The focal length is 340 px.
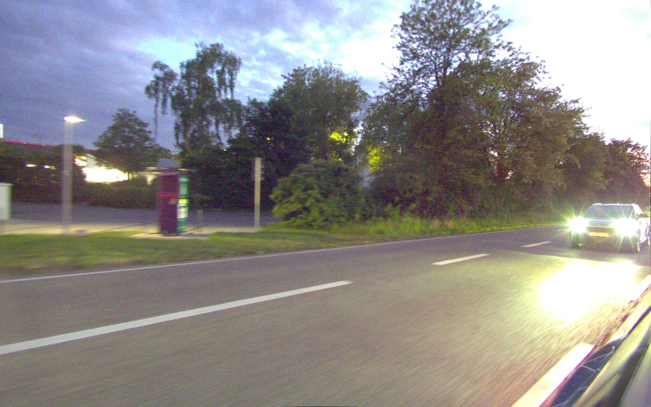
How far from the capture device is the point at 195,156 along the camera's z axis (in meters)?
28.7

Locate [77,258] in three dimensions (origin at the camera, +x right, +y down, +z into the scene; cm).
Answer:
(-550, 127, 760)

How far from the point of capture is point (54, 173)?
28.4 metres

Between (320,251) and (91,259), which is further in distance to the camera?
(320,251)

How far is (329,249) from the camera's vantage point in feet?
34.6

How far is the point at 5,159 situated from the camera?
93.6ft

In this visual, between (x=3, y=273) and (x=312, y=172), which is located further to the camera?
(x=312, y=172)

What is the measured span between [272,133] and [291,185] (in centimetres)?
1381

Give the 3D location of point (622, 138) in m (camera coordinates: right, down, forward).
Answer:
(68.96, -13.47, 77.06)

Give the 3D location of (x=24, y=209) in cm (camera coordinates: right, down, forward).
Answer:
(-2043, 67, 2321)

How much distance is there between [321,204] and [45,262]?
11.4m

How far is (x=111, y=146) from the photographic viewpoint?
36.9 m

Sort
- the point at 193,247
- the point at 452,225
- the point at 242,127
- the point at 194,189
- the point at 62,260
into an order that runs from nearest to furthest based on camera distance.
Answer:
the point at 62,260, the point at 193,247, the point at 452,225, the point at 194,189, the point at 242,127

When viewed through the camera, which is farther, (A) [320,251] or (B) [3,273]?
(A) [320,251]

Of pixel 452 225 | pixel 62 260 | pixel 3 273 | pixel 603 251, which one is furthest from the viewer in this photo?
pixel 452 225

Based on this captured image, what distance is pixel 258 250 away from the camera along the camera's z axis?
987cm

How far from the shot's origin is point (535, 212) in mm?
30231

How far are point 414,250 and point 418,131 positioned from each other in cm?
1709

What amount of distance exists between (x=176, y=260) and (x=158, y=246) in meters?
2.01

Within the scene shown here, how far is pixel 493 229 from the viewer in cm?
1973

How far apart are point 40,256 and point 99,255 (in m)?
1.11

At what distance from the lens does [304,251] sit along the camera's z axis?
10.1 meters

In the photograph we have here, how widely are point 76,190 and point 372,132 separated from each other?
138 feet
